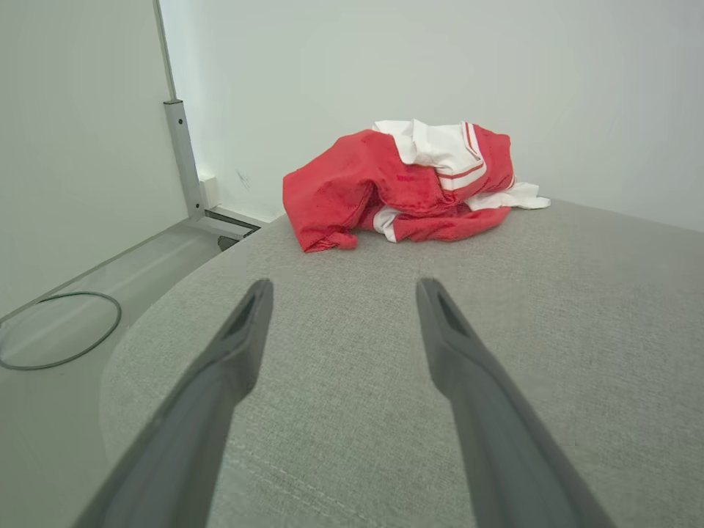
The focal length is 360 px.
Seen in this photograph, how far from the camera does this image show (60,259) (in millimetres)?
734

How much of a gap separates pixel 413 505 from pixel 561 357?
0.142 meters

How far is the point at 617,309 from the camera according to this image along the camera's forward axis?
0.917ft

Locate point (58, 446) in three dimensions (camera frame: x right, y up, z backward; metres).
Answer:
(-0.509, -0.316, -0.568)

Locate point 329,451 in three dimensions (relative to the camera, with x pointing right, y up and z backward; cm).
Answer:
(-1.3, -11.1, -20.4)

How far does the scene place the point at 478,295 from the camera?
29.5 cm

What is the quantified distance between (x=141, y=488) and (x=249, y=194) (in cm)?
102.3

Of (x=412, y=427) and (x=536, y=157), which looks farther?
(x=536, y=157)

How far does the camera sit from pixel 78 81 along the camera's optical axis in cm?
68.7

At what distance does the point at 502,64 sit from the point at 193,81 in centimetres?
75.0

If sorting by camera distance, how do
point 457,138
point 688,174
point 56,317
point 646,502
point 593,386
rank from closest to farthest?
point 646,502 → point 593,386 → point 457,138 → point 688,174 → point 56,317

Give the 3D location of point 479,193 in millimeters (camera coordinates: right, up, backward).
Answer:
(150, 83, -425)

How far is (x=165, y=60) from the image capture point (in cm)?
84.2

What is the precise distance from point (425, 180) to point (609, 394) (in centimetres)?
23.0

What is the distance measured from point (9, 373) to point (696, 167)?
1.315 m

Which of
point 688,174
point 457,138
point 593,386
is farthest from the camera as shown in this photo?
point 688,174

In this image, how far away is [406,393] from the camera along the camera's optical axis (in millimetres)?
228

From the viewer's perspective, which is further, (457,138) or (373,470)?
(457,138)

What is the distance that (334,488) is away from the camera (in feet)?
0.623

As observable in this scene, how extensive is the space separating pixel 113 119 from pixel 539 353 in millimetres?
922

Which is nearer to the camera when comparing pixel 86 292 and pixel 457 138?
pixel 457 138

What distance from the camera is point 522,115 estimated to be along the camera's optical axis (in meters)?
0.637

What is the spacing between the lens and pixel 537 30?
57.8 centimetres
